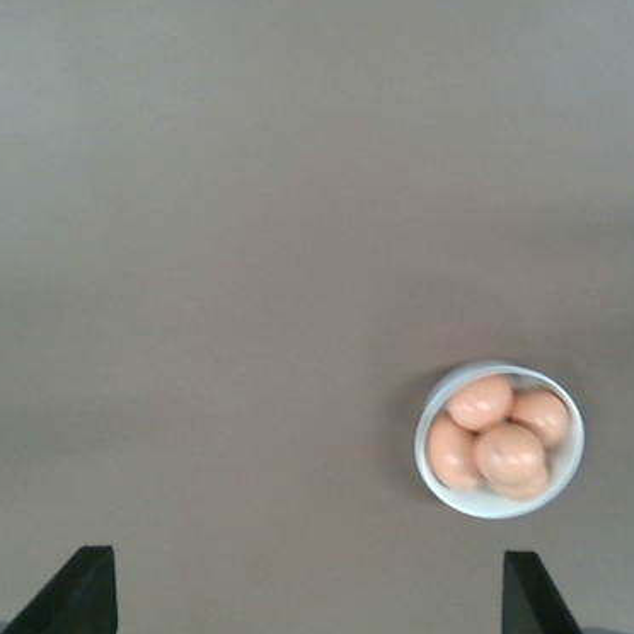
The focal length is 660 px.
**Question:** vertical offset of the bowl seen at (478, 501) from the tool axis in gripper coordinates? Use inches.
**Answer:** You'd move 4.2 inches down.

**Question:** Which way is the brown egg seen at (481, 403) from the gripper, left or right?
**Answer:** Right, no doubt.

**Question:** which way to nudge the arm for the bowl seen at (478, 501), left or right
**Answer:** Hmm, right.

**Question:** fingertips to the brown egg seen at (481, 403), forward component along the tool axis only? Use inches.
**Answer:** 11.5 inches or so.

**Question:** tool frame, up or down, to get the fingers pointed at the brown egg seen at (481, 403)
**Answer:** Move the gripper down.

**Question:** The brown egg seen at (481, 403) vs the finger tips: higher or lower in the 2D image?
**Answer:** In the 2D image, the brown egg seen at (481, 403) appears higher than the finger tips.

